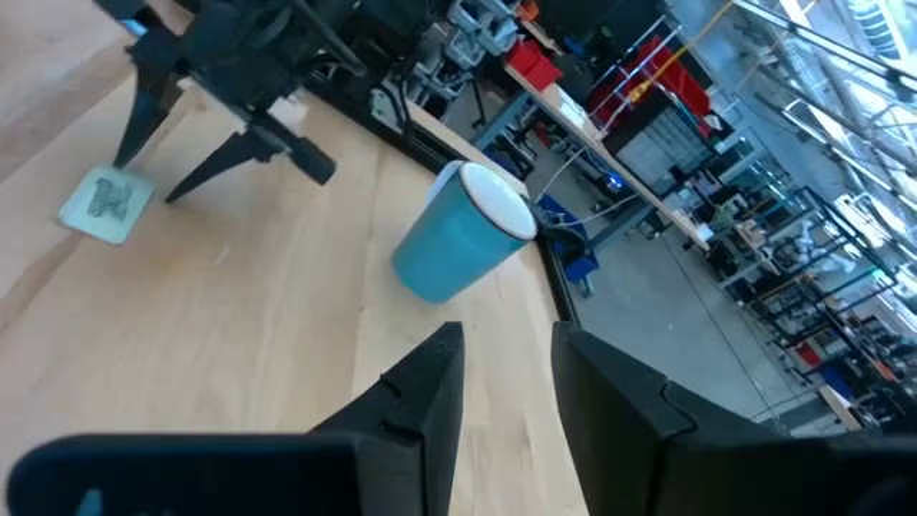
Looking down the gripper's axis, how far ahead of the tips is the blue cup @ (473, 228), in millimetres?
281 mm
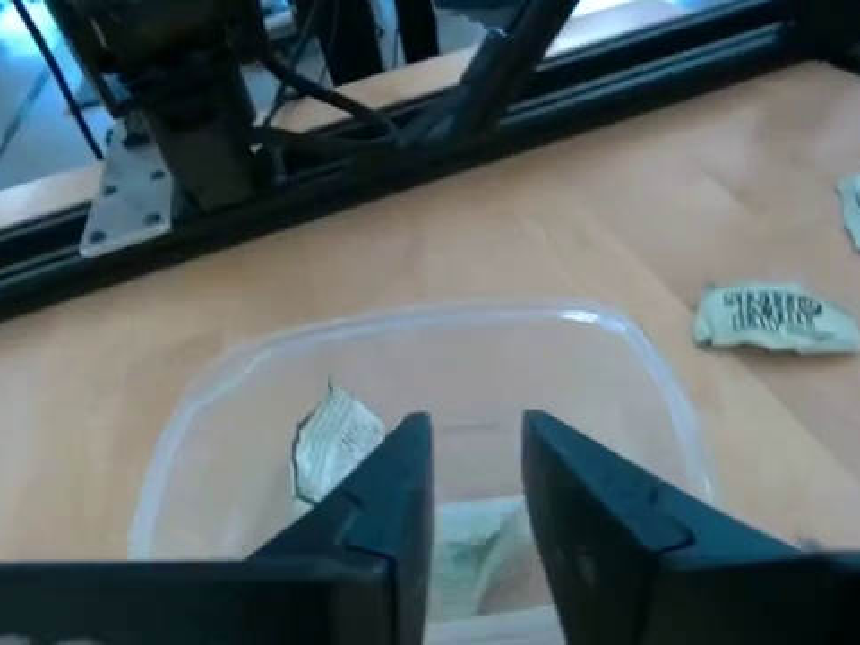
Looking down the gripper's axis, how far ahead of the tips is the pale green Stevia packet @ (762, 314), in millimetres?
105 mm
